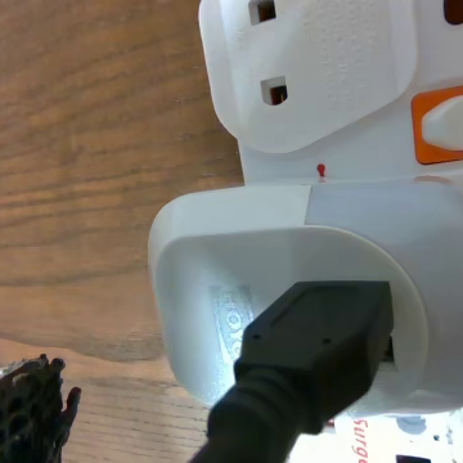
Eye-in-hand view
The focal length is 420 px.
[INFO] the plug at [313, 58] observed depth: 9.0 centimetres
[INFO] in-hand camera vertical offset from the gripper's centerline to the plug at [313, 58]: up 6.7 centimetres
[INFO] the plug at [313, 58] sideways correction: right 1.4 centimetres
